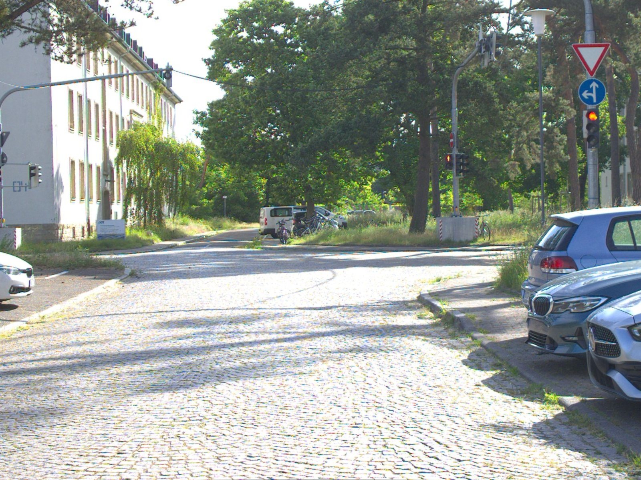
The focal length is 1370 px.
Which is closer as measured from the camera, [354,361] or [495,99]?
[354,361]

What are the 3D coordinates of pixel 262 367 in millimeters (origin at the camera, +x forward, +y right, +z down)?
(13137, -553, 1209)

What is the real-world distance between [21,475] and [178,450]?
110 cm

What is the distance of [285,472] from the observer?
7.89 meters

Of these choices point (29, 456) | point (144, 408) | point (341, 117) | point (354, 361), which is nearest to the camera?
point (29, 456)

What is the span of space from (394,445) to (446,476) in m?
0.99

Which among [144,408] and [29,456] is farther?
[144,408]

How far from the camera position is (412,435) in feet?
30.3

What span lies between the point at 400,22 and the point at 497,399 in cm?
4627

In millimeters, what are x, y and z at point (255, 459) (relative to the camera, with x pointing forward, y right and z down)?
(8303, -393, 1318)

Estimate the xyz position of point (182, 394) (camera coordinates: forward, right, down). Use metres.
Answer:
(11.27, -1.13, 1.26)

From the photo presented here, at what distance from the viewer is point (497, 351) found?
15.0 meters

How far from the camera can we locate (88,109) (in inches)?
2727

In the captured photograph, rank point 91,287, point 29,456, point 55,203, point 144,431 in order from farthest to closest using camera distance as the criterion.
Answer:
point 55,203 > point 91,287 > point 144,431 > point 29,456

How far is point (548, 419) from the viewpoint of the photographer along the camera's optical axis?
33.9 feet

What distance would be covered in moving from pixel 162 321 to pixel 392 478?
11570 millimetres

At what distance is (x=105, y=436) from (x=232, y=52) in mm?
62271

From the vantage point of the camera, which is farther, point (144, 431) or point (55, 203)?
point (55, 203)

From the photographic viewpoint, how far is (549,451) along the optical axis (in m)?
8.83

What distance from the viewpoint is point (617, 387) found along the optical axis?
10.2m

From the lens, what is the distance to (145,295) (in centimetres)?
2550

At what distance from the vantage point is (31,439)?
9.20 m

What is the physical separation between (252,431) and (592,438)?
91.7 inches
